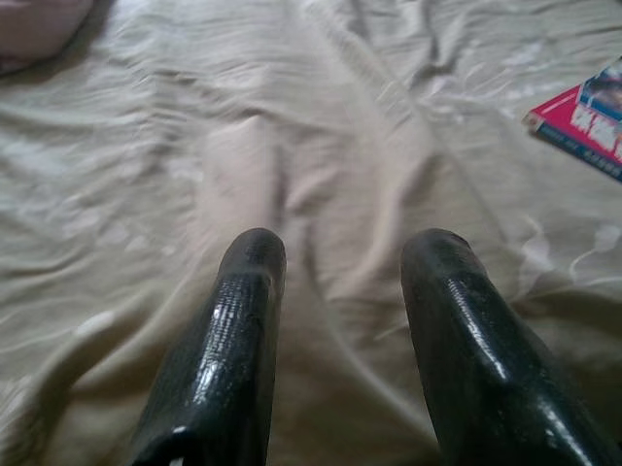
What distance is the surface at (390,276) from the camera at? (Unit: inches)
Around 9.3 in
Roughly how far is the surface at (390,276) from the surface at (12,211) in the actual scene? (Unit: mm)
Around 265 mm
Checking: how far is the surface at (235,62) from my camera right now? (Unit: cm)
Around 38.2 cm
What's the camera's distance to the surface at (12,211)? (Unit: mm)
Around 273 mm
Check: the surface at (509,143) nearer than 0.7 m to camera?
Yes
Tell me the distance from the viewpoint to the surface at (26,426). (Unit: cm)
Around 18.9 cm
